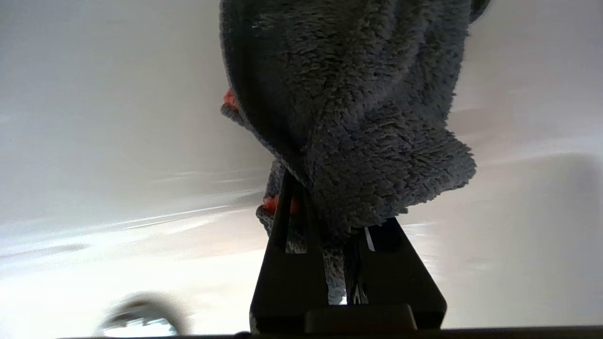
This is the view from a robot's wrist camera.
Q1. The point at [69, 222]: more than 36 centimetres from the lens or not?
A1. Nope

